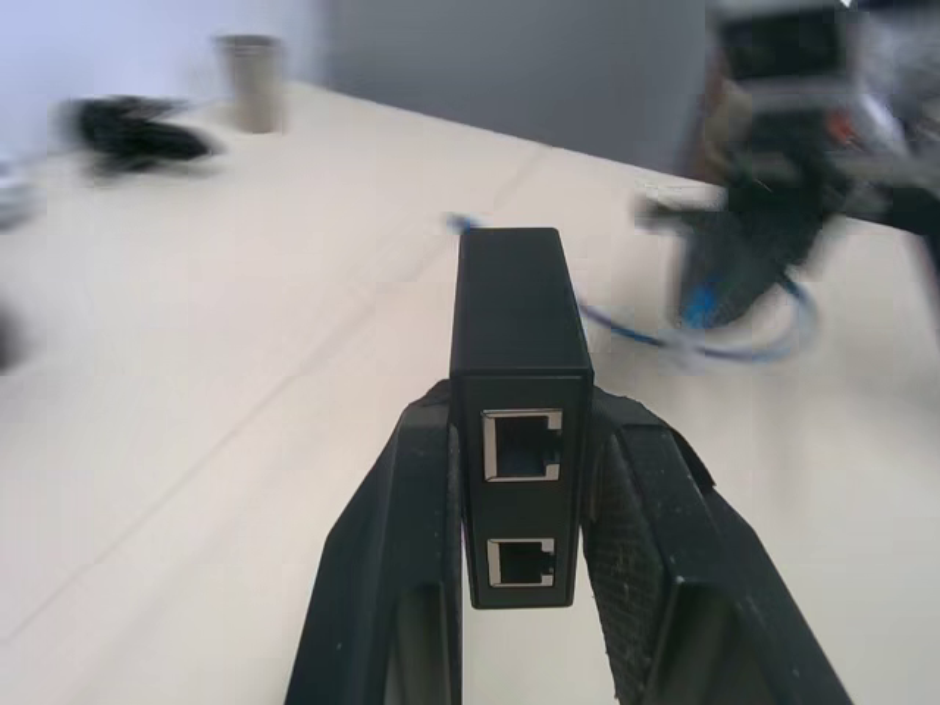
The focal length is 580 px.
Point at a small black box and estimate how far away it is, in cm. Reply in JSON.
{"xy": [520, 360], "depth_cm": 8.1}
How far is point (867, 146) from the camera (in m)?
0.224
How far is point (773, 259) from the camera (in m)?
0.248
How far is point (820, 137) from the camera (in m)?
0.226
